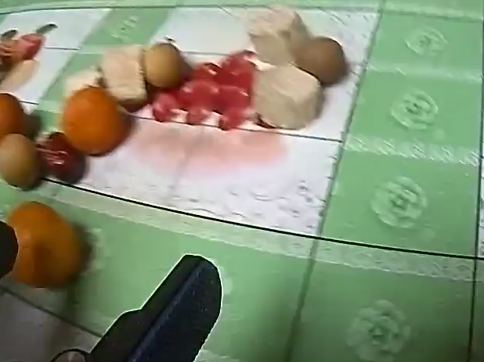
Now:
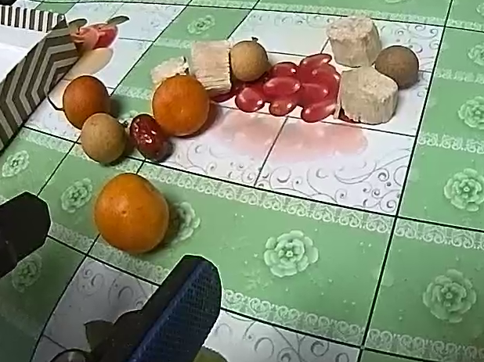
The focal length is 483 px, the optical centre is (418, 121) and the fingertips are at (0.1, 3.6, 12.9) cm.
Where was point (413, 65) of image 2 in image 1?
[338, 58]
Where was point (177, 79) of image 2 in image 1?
[85, 91]
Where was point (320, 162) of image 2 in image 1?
[235, 176]
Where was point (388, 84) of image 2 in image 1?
[308, 82]
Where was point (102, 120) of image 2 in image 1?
[15, 141]
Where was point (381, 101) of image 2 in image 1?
[299, 103]
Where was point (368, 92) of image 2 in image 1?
[283, 93]
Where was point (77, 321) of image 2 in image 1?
out of view
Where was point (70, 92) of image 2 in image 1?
out of view
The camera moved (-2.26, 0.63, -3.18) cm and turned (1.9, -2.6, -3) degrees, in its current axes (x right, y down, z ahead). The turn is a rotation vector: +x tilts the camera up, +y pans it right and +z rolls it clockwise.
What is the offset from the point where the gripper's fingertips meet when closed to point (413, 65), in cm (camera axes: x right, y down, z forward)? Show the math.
Same point in image 1: (338, 58)
Lens distortion: small
With the camera's turn undone = (338, 58) rotated by (-1.9, 2.6, 3) degrees = (364, 71)
Shift in x = 364 - 413 = -49 px
Pixels from centre = 364 - 418 = -54 px
Depth = (focal length * move right - pixels from centre * move ahead) / shift = (483 * (-2.26) - (-54) * (-3.18)) / (-49) = (-1091.58 - 171.72) / (-49) = -1263.3 / (-49) = 25.8 cm
Right of the camera = (x - centre x) * depth / focal length = (413 - 418) * 25.8 / 483 = -0.3 cm
Down from the camera = (y - centre y) * depth / focal length = (65 - 121) * 25.8 / 483 = -3.0 cm
From the fingertips = (right, down, depth) - fingertips = (-0.3, -3.0, 25.8) - (0.1, 3.6, 12.9) = (-0.4, -6.6, 12.9) cm
If I closed now, would that point be between the fingertips? no
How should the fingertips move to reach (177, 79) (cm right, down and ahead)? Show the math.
Same point in image 1: (85, 91)
Lens distortion: too large to triangulate
Depth ~ 22.3 cm
Right of the camera ~ -12.3 cm
Down from the camera ~ -2.2 cm
From the fingertips = (right, down, depth) - fingertips = (-12.3, -2.2, 22.3) - (0.1, 3.6, 12.9) = (-12.4, -5.8, 9.4) cm
If I closed now, would that point be between the fingertips? no
